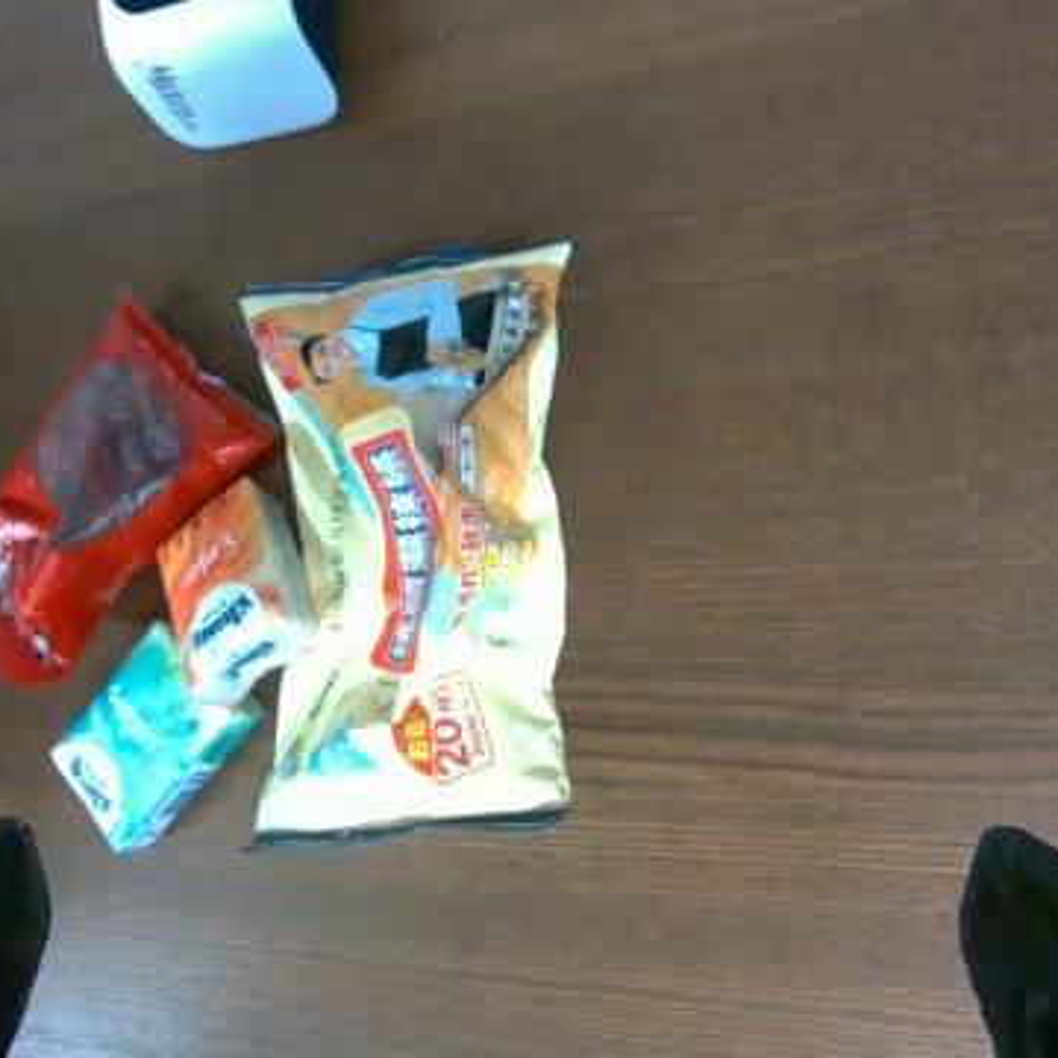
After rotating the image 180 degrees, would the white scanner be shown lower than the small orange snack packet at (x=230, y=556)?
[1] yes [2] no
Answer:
1
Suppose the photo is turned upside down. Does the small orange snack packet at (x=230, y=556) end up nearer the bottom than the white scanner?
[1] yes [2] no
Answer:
2
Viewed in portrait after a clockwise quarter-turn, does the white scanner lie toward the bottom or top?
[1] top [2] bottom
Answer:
1
